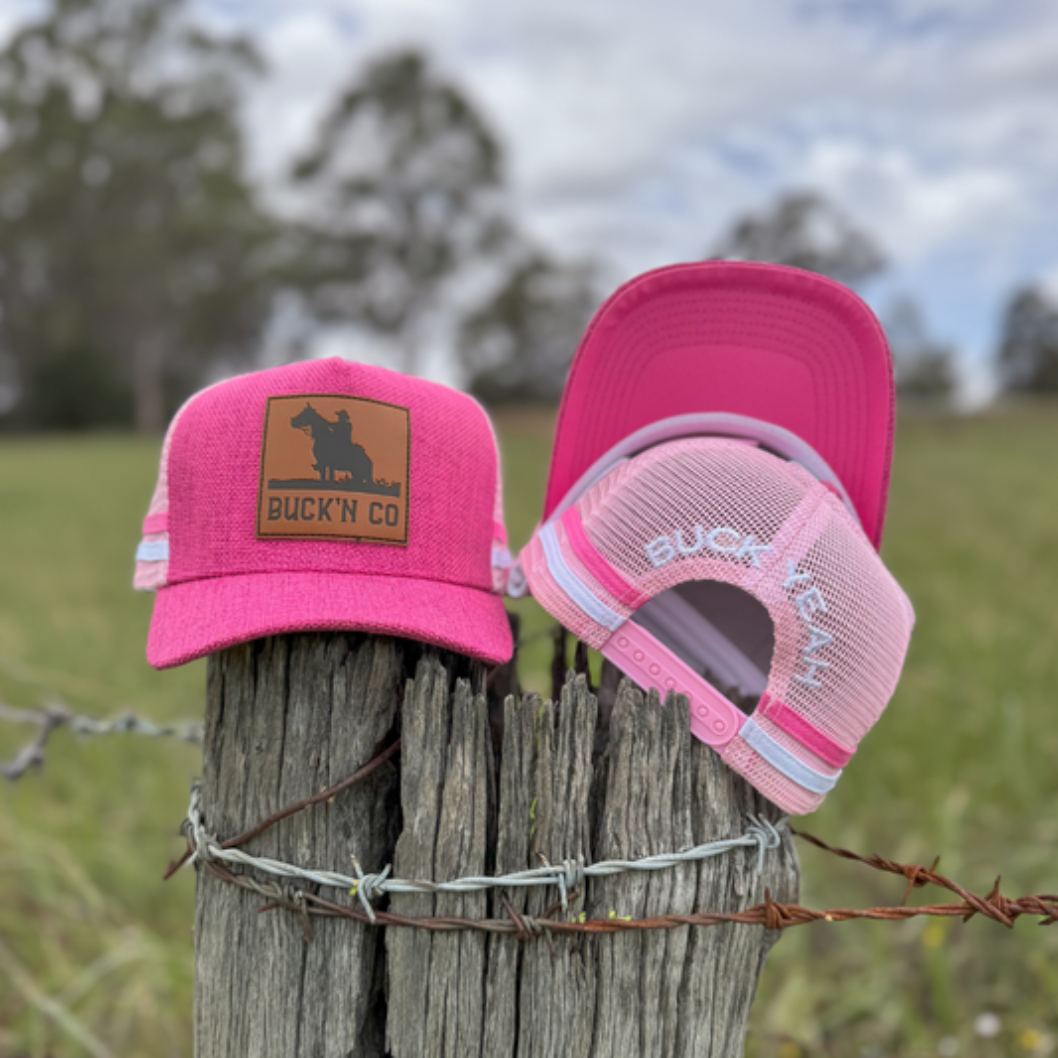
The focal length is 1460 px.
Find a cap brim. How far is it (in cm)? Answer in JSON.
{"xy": [322, 612], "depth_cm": 70.8}
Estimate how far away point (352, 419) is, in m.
0.763
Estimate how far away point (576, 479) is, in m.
0.837
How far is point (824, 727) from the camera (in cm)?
71.6
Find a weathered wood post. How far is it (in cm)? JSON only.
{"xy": [457, 836], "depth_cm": 70.5}
